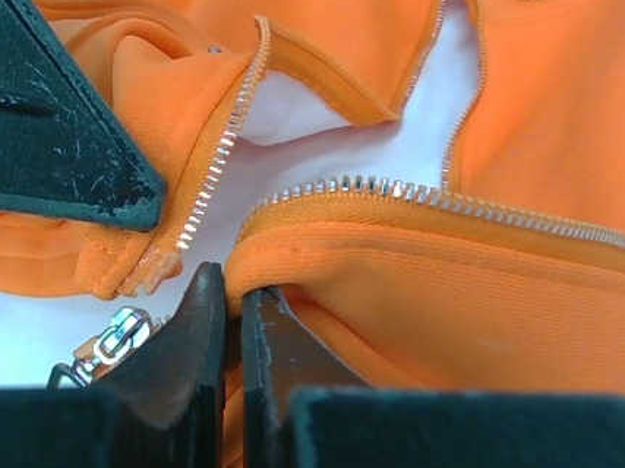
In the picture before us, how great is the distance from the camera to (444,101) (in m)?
0.362

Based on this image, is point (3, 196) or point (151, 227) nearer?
point (3, 196)

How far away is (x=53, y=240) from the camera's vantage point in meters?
0.292

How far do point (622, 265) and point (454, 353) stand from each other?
39mm

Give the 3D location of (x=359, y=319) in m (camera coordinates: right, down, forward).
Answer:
(0.009, 0.017, 0.132)

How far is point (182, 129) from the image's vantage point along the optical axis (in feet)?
0.510

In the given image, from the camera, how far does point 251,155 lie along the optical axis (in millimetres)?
351

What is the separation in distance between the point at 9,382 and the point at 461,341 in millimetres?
234

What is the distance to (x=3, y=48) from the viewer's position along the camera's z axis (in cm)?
12.8

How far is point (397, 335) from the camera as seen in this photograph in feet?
0.442

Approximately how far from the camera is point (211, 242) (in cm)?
32.3

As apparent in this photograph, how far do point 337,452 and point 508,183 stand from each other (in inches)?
11.62

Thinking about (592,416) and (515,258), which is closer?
(592,416)

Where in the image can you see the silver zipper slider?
[114,341]

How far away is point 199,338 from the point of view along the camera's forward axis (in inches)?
3.79

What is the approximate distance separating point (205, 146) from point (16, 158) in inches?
1.76

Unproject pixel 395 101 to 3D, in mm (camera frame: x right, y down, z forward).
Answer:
(45, -73, 353)

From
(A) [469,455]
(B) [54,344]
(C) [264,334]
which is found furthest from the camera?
(B) [54,344]
